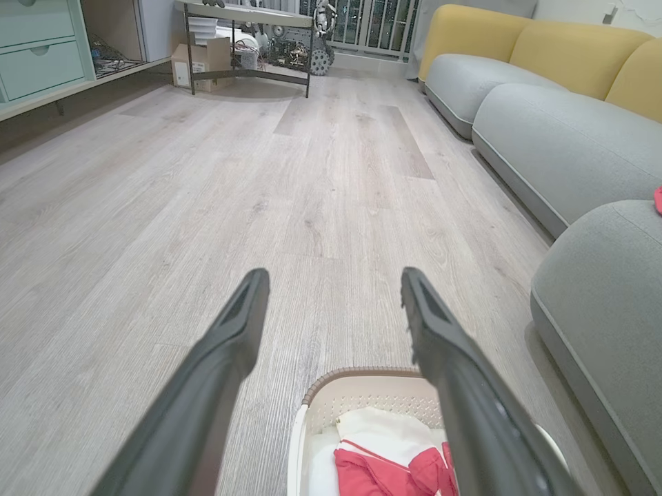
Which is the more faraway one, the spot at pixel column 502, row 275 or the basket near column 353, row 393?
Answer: It's the spot at pixel column 502, row 275.
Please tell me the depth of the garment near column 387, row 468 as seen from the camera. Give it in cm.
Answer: Looks like 44.5 cm.
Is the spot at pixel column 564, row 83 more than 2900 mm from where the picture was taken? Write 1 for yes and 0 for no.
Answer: 0
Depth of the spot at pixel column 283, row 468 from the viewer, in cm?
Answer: 49.7 cm from the camera.
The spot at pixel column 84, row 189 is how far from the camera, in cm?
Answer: Approximately 104.9 cm.
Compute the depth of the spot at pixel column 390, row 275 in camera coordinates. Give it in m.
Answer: 0.873 m, roughly.
